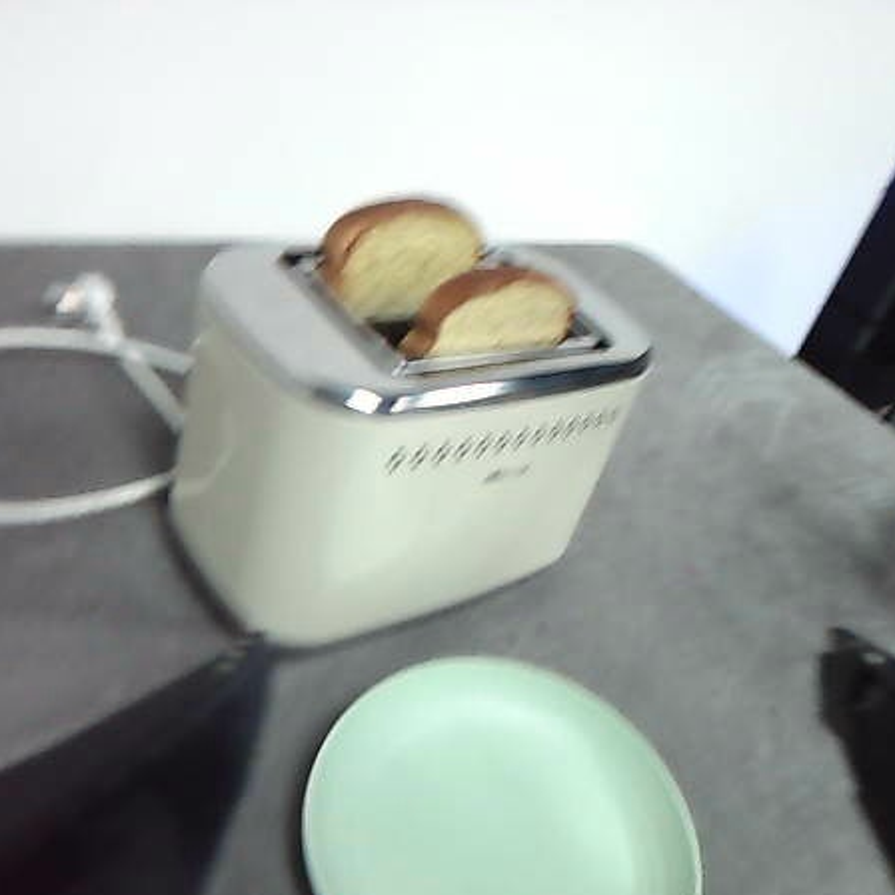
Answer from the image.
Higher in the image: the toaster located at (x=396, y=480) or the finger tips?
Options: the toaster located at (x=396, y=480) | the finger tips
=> the toaster located at (x=396, y=480)
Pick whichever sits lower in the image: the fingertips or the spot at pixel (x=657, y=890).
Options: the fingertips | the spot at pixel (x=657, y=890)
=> the spot at pixel (x=657, y=890)
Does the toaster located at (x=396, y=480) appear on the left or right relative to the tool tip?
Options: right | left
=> left
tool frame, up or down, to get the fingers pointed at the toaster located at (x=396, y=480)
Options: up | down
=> down
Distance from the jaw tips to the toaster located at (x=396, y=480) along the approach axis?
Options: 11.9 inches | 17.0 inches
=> 11.9 inches
